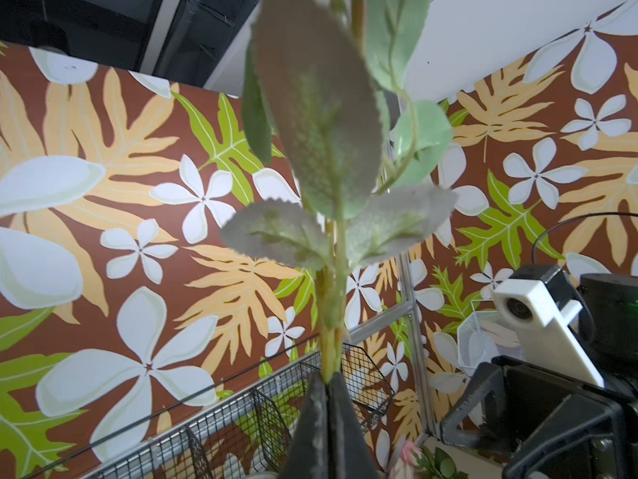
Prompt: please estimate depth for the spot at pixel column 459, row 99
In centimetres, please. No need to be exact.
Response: 70 cm

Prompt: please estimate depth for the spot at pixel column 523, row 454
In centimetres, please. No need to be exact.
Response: 16 cm

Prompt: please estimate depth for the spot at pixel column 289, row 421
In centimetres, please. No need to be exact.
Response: 57 cm

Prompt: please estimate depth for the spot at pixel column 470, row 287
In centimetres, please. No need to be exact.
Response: 75 cm

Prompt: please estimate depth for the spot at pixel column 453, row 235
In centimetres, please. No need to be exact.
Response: 76 cm

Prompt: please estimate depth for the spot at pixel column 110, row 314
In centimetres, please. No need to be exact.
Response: 39 cm

